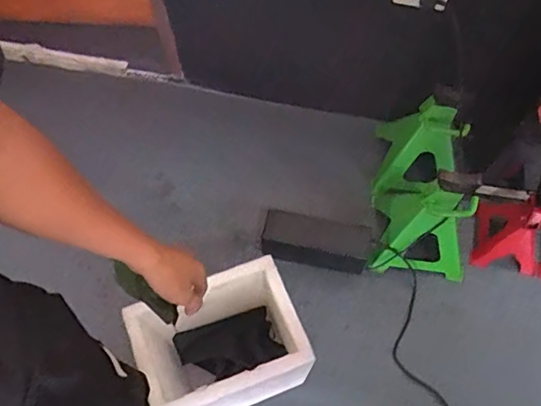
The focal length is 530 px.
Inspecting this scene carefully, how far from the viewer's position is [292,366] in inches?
36.18

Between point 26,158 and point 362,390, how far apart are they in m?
1.14

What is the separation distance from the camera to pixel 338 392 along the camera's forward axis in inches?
54.28

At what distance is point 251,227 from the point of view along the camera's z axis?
4.844 ft

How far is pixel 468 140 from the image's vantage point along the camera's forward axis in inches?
63.52

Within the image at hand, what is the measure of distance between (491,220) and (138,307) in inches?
40.38

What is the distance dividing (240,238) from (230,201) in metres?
0.15

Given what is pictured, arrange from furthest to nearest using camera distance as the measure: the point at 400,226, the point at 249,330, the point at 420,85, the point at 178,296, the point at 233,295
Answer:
the point at 420,85
the point at 400,226
the point at 249,330
the point at 233,295
the point at 178,296

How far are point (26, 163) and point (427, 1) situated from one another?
101.7cm

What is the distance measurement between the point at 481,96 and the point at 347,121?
0.41 metres

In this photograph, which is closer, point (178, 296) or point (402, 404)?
point (178, 296)

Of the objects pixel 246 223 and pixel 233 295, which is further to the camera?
pixel 246 223

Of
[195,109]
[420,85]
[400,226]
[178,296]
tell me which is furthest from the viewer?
[195,109]

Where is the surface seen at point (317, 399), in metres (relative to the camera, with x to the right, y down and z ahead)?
(0.127, 0.524, 1.387)

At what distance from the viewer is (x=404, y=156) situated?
150.8 centimetres

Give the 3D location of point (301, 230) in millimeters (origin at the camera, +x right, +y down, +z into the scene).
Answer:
(83, 75, 1405)

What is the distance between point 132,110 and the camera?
1.73 metres

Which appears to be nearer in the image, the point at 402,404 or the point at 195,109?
the point at 402,404

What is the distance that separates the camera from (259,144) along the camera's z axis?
1642 mm

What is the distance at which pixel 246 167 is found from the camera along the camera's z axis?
1625mm

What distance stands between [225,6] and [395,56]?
19.73 inches

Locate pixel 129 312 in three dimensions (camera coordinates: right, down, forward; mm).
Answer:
(-250, 196, 958)

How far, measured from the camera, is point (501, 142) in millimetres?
1559
